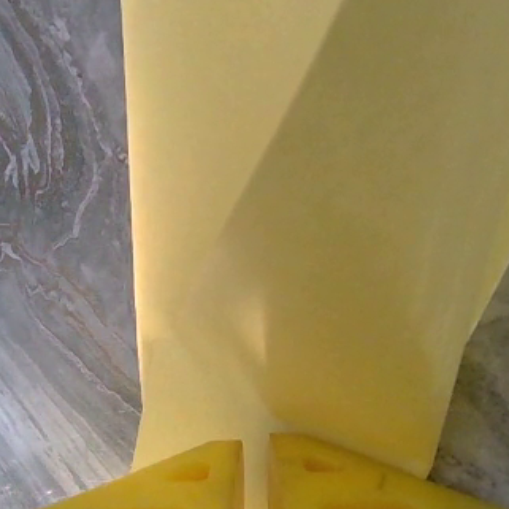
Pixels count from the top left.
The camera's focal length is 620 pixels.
<question>Would you say the yellow sheet at (x=362, y=95) is left or right of the gripper?</question>
<answer>Right.</answer>
<question>What depth would a depth sensor at the camera report for the yellow sheet at (x=362, y=95) (millimeters)?</question>
<answer>Roughly 70 mm.</answer>
